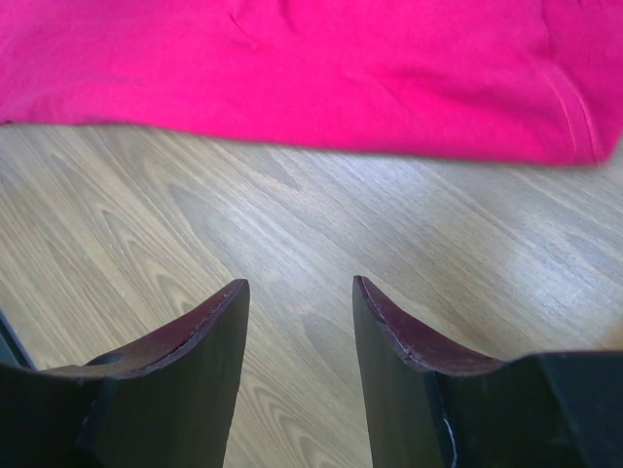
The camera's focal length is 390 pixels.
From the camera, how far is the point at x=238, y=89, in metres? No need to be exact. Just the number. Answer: 0.29
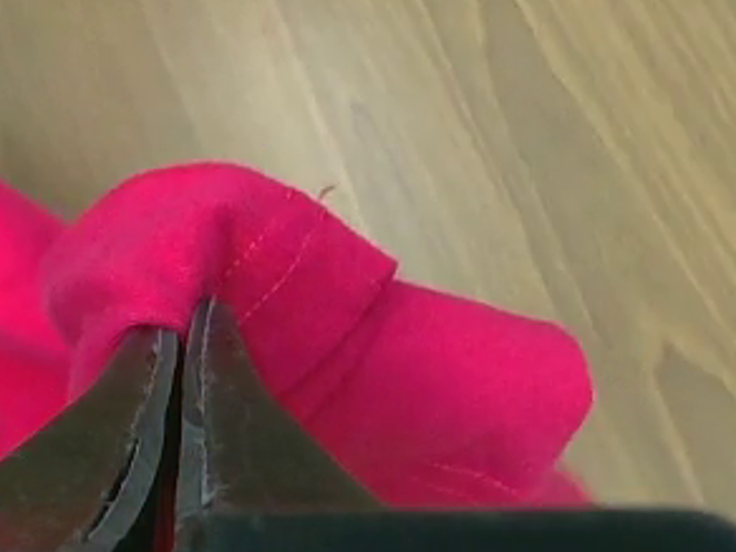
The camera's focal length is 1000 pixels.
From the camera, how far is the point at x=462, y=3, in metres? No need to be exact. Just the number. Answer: 0.42
